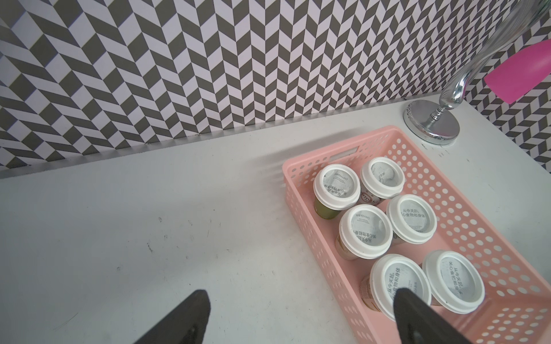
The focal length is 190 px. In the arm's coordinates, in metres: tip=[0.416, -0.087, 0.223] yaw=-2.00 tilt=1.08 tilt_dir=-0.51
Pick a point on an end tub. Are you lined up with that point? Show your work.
End tub: at (323, 209)
Where the gripper would land if lowered vertically: (270, 313)
Offset right in the picture ≈ 0.078 m
Offset up in the picture ≈ 0.132 m
Picture right, in the arm's axes = (cos(yaw), sin(yaw)) = (cos(-2.00), sin(-2.00)) = (-0.416, -0.909)
Picture up, in the arm's axes = (-sin(yaw), cos(yaw)) = (0.909, -0.416)
Move = offset right * picture right + offset up * picture up = 0.078 * (-0.416, -0.909) + 0.132 * (0.909, -0.416) = (0.088, -0.126) m
Target = tip + move = (0.416, -0.087) + (0.088, -0.126) = (0.504, -0.213) m
Distance to move = sqrt(0.088^2 + (-0.126)^2) = 0.154 m
Lined up (within 0.02 m)? 0.154 >= 0.02, so no
